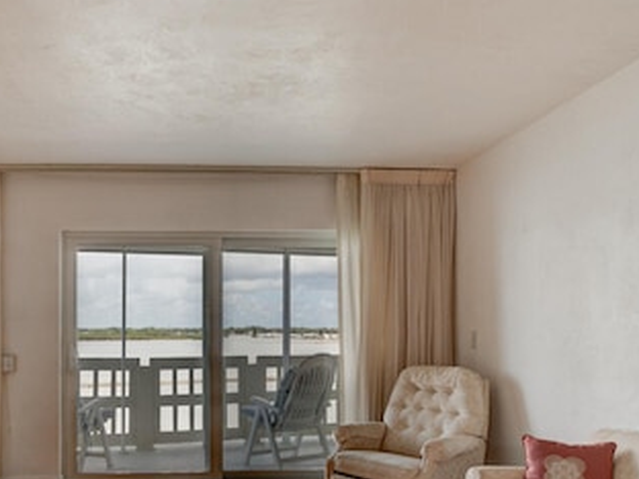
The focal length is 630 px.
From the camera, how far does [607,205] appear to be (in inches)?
137

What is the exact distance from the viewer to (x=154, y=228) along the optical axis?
16.2 feet

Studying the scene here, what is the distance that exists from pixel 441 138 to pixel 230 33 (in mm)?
2097

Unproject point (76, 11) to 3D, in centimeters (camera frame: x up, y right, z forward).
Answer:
(90, -97, 247)

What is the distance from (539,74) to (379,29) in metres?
1.04

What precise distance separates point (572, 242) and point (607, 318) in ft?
1.65

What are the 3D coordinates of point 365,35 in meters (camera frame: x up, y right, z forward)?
(0.86, 0.18, 2.88)

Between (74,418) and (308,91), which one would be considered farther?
(74,418)

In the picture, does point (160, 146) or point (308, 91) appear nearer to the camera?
point (308, 91)

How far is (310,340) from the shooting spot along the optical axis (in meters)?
5.15

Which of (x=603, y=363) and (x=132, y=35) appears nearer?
(x=132, y=35)

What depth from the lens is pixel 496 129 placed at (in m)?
4.37

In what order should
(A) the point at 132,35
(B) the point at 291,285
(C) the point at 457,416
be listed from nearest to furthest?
(A) the point at 132,35
(C) the point at 457,416
(B) the point at 291,285

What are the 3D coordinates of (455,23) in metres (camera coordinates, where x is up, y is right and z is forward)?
(0.87, 0.53, 2.82)

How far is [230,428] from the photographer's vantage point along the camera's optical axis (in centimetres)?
494

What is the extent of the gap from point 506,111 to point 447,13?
1.41 metres

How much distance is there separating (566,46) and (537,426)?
2159 mm

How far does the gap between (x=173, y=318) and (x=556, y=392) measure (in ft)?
9.13

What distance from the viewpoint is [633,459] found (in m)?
2.88

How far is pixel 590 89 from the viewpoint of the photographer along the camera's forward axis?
12.0ft

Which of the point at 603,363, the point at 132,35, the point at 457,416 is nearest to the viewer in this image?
the point at 132,35

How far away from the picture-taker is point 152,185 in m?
4.99

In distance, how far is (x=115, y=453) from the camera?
15.6ft
